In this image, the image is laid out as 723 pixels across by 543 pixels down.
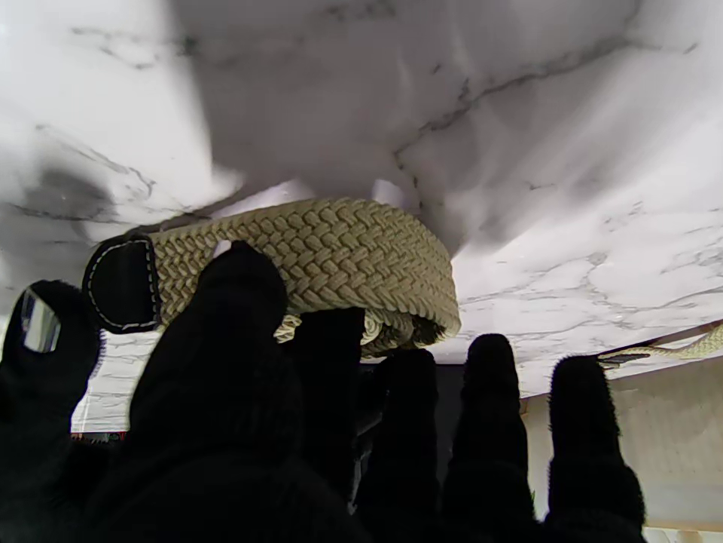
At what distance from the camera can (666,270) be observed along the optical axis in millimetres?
189

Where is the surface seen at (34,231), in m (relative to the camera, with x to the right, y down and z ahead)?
(-0.108, -0.013, 0.144)

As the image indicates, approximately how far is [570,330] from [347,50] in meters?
0.266

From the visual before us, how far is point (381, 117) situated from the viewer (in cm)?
10.0

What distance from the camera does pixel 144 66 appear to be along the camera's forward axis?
0.087 metres

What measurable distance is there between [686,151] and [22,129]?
6.78 inches

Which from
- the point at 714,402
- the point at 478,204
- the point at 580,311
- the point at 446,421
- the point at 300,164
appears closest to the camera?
the point at 300,164

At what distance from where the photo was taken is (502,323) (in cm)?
25.8

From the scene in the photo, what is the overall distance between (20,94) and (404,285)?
9.6 cm

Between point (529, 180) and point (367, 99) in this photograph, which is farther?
point (529, 180)

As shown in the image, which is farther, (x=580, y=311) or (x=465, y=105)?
(x=580, y=311)

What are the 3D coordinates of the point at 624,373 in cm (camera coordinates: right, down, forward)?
(31.2, 12.0, 46.1)

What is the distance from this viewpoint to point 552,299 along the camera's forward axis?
222 mm

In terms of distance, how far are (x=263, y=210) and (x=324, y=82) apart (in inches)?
1.52

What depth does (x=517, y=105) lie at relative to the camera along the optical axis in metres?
0.097

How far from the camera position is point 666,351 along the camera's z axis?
0.315m

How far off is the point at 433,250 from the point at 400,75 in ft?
0.177

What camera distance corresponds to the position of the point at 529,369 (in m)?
0.413

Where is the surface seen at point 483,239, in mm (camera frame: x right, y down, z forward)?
(47, -12, 157)

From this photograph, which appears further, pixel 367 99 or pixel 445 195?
pixel 445 195

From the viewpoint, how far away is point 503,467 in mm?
107

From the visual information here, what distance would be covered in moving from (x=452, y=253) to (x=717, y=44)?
10.1 cm

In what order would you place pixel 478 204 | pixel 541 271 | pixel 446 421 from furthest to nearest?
pixel 446 421 → pixel 541 271 → pixel 478 204
